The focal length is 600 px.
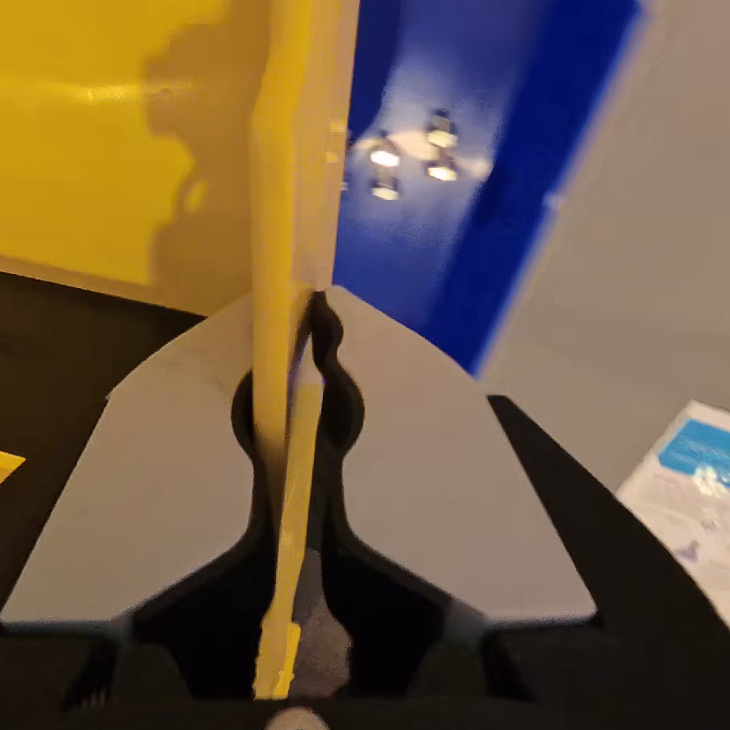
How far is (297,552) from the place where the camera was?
17.5cm

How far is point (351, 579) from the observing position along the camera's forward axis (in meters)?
0.073

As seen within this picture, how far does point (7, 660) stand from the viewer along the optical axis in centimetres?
5.9

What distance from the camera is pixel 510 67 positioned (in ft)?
1.171

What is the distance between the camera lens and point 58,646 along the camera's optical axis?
60 millimetres

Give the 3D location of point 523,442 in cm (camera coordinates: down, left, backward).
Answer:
(1.1, -2.2, -9.2)

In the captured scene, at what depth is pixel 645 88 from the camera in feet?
1.197

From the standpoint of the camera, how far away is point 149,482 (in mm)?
79

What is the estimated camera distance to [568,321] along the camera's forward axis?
452 millimetres

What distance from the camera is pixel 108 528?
0.238 ft
